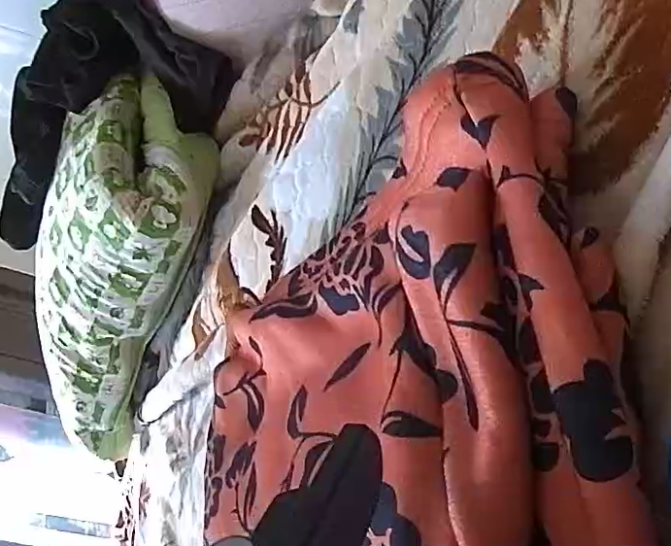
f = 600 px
[request] Work out how far the point at [440, 209] is from the camera's viewpoint. I need it in millimeters. Leave out the unit.
[reply] 164
[request] Where along the depth axis is the point at [201, 227], counting from the camera? I need it in millimeters. Leave out the unit.
[reply] 617
[request] Which has the larger depth value, the point at [275, 63] or the point at [614, 292]?
[reply] point at [275, 63]
[request] Is the point at [636, 447] nearer the camera than the point at [499, 235] is? (Y/N)
[reply] Y
[request] What's the distance to the point at [641, 398] from the camera position? I need it in millimeters. Leave out the unit.
[reply] 135
